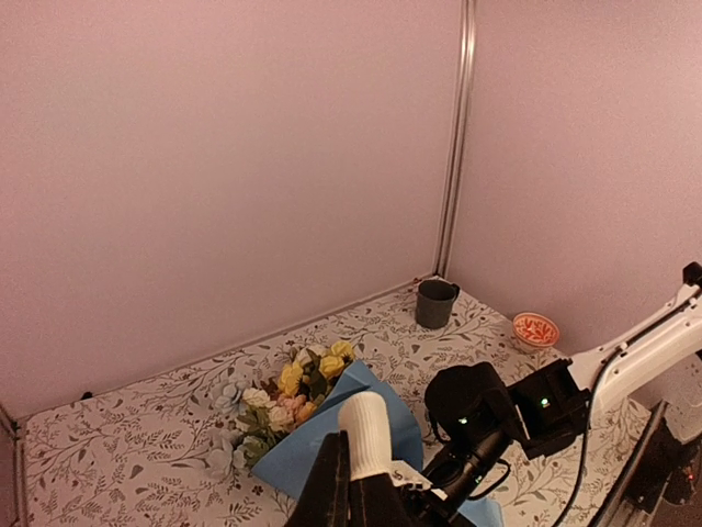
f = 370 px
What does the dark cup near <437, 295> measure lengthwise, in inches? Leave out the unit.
4.7

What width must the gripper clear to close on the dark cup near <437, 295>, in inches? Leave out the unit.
3.3

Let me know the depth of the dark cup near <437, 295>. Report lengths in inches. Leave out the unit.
34.7

